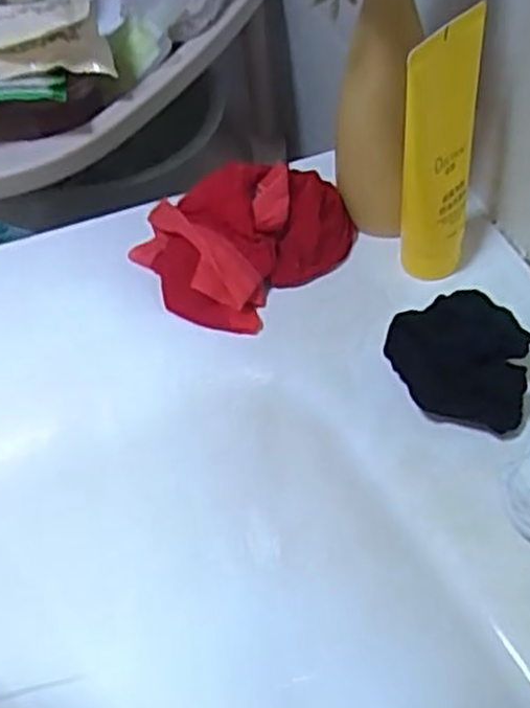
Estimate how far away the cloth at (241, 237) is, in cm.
48.9
